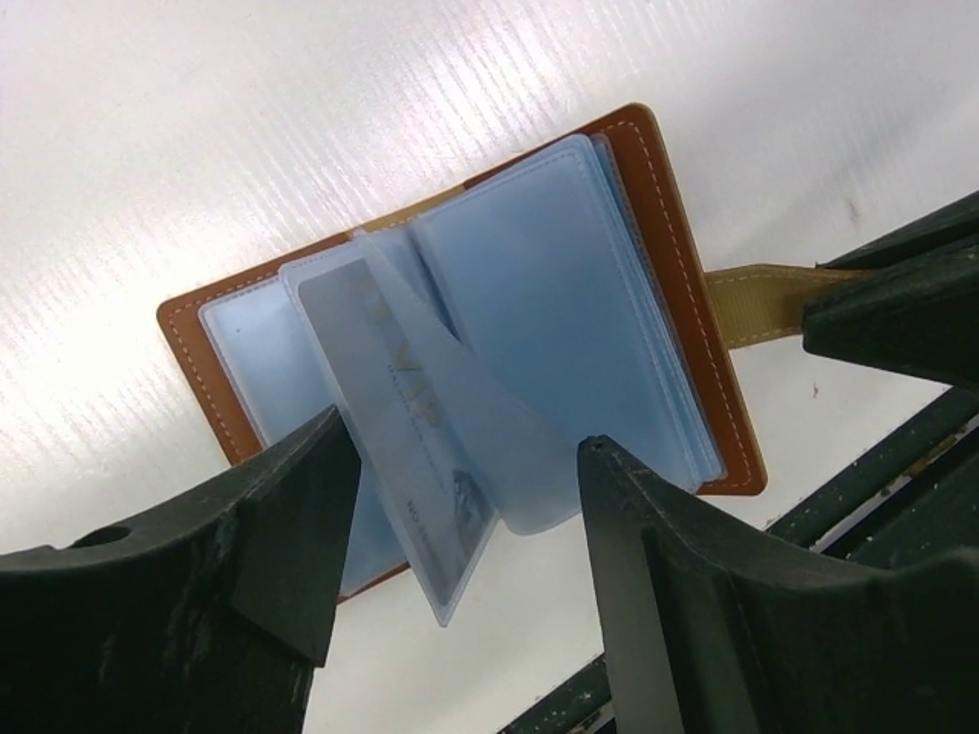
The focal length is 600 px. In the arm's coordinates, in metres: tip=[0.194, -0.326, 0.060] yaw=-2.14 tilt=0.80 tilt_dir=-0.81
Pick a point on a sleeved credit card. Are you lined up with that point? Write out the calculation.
Sleeved credit card: pixel (410, 419)
Where the gripper would land if lowered straight down: (458, 438)
Error right in the picture: about -0.013 m
Error up in the picture: about 0.007 m
Picture right, in the arm's axes = (cos(yaw), sin(yaw)) = (cos(-2.14), sin(-2.14)) = (-0.539, -0.842)
Picture up, in the arm's axes = (-sin(yaw), cos(yaw)) = (0.842, -0.539)
Move = error right * picture right + error up * picture up = -0.013 * (-0.539, -0.842) + 0.007 * (0.842, -0.539) = (0.013, 0.007) m
New position = tip + move = (0.194, -0.326) + (0.013, 0.007) = (0.207, -0.319) m
Length of the move = sqrt(0.013^2 + 0.007^2) = 0.015 m
Lined up (within 0.02 m)? 0.015 < 0.02, so yes
